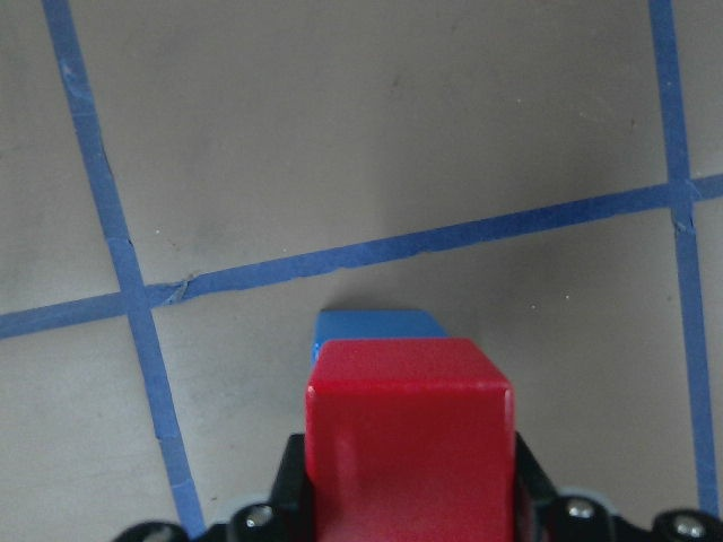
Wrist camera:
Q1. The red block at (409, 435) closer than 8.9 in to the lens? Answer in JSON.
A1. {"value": true}

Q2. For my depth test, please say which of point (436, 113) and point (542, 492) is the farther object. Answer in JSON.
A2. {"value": "point (436, 113)"}

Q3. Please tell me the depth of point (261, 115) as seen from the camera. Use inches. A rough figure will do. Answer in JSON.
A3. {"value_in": 8}

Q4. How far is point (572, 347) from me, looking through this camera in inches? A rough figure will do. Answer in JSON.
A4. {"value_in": 9}

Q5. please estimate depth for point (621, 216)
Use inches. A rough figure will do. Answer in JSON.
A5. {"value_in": 9}

